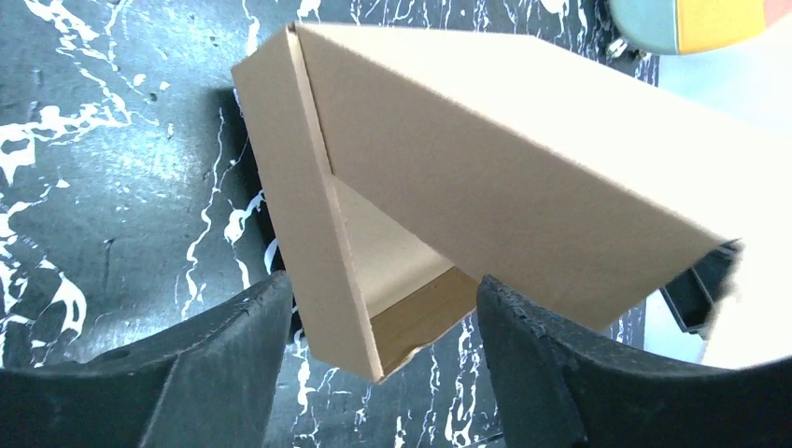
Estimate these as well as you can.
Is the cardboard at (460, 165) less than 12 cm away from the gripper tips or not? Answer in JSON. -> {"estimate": true}
